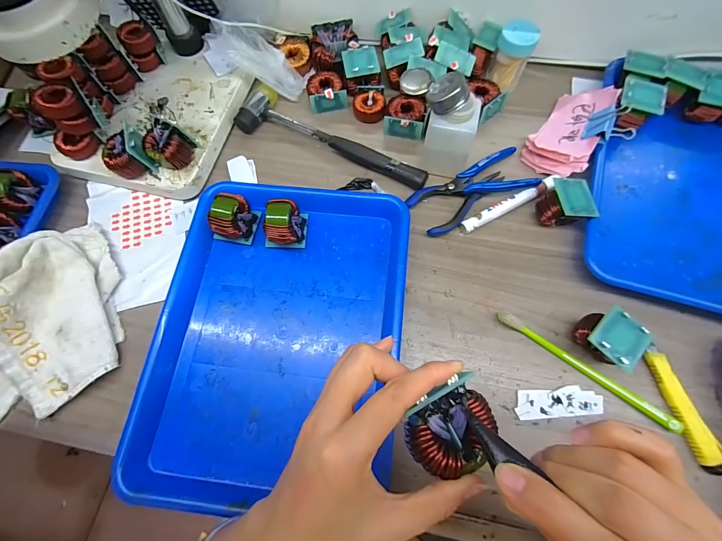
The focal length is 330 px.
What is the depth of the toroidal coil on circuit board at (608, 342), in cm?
32.2
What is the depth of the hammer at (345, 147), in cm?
43.1
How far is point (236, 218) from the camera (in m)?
0.352
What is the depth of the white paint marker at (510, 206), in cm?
39.4
